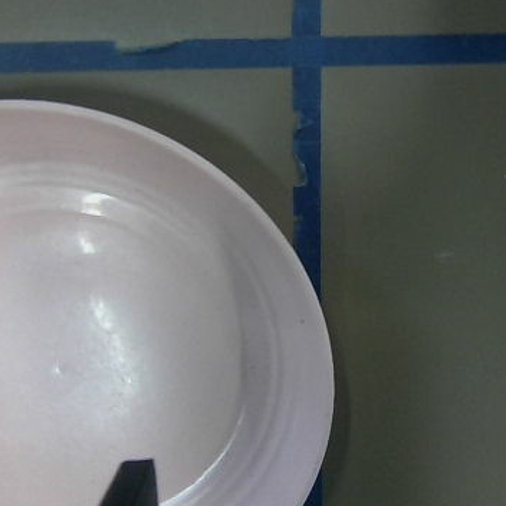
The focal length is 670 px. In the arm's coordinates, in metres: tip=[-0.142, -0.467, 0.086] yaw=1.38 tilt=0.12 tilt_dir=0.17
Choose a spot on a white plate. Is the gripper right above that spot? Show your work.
White plate: at (68, 301)
Spot straight below the gripper: (324, 350)
Error right in the picture ≈ -0.092 m
Error up in the picture ≈ 0.016 m
Picture right, in the arm's axes = (cos(yaw), sin(yaw)) = (cos(1.38), sin(1.38)) = (0.190, 0.982)
Picture up, in the arm's axes = (-sin(yaw), cos(yaw)) = (-0.982, 0.190)
Move = error right × picture right + error up × picture up = -0.092 × (0.190, 0.982) + 0.016 × (-0.982, 0.190) = (-0.033, -0.087) m
Goal = tip + move = (-0.142, -0.467) + (-0.033, -0.087) = (-0.175, -0.554) m
Distance to move = √((-0.033)² + (-0.087)²) = 0.093 m
Lined up (within 0.02 m)? 0.093 ≥ 0.02, so no
